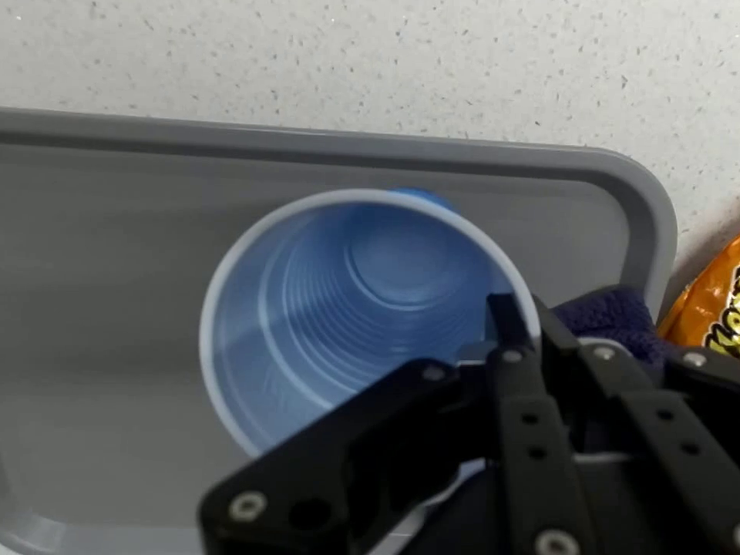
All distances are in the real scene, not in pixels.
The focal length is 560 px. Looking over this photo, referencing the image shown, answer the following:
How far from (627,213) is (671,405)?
0.737ft

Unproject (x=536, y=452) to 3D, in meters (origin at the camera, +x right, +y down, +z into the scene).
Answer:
(0.026, 0.027, 0.086)

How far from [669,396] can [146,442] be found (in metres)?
0.352

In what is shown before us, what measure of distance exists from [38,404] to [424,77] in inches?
12.00

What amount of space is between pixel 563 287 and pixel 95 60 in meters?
0.269

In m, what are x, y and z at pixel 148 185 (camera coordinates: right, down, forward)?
(-0.115, -0.048, 0.303)

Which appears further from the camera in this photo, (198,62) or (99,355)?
(99,355)

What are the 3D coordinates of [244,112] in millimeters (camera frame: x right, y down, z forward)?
(-62, -83, 287)

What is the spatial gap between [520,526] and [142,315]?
1.001 ft

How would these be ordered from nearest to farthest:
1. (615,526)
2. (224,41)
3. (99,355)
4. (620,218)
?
(615,526)
(224,41)
(620,218)
(99,355)

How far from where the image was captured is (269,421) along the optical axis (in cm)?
18.0

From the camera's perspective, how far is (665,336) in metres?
0.304

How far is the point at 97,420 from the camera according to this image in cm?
37.1

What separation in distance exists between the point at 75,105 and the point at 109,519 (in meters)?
0.281

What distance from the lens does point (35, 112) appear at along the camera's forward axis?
0.909 ft

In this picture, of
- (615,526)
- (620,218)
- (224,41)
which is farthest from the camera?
(620,218)

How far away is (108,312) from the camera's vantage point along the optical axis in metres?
0.337

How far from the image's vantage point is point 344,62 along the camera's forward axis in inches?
10.81

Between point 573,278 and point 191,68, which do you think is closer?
point 191,68

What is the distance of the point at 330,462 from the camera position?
9.4 centimetres

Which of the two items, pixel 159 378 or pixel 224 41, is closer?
pixel 224 41

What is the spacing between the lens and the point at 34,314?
0.340 m

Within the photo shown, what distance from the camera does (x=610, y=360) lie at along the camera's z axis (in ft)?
0.390
